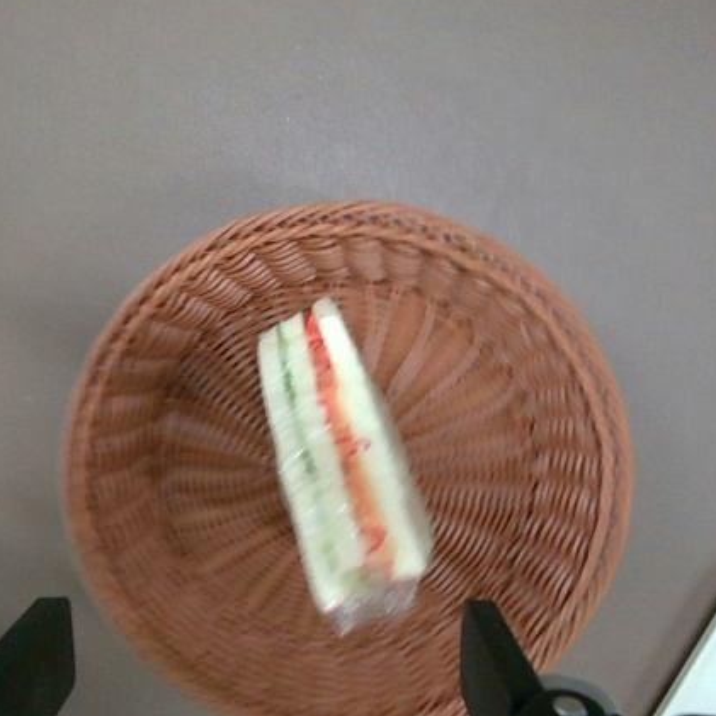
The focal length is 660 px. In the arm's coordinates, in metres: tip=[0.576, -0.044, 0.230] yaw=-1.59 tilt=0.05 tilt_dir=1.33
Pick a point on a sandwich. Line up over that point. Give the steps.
Sandwich: pixel (340, 475)
Where the gripper would land: (305, 470)
Gap right in the image ≈ 0.016 m
Gap up in the image ≈ -0.001 m
Image right, in the arm's axes = (cos(yaw), sin(yaw)) = (cos(-1.59), sin(-1.59)) = (-0.019, -1.000)
Image up, in the arm's axes = (-sin(yaw), cos(yaw)) = (1.000, -0.019)
Move = gap right · image right + gap up · image up = 0.016 · (-0.019, -1.000) + (-0.001) · (1.000, -0.019) = (-0.001, -0.016) m
Target = tip + move = (0.576, -0.044) + (-0.001, -0.016) = (0.575, -0.060) m
Distance to move = √((-0.001)² + (-0.016)²) = 0.016 m
Lined up already (within 0.02 m)? 0.016 < 0.02, so yes
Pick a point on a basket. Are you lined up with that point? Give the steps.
Basket: pixel (164, 494)
Where the gripper would land: (305, 470)
Gap right in the image ≈ -0.089 m
Gap up in the image ≈ -0.038 m
Image right, in the arm's axes = (cos(yaw), sin(yaw)) = (cos(-1.59), sin(-1.59)) = (-0.019, -1.000)
Image up, in the arm's axes = (-sin(yaw), cos(yaw)) = (1.000, -0.019)
Move = gap right · image right + gap up · image up = -0.089 · (-0.019, -1.000) + (-0.038) · (1.000, -0.019) = (-0.036, 0.090) m
Target = tip + move = (0.576, -0.044) + (-0.036, 0.090) = (0.540, 0.046) m
Distance to move = √((-0.036)² + 0.090²) = 0.097 m
Lined up (within 0.02 m)? 0.097 ≥ 0.02, so no
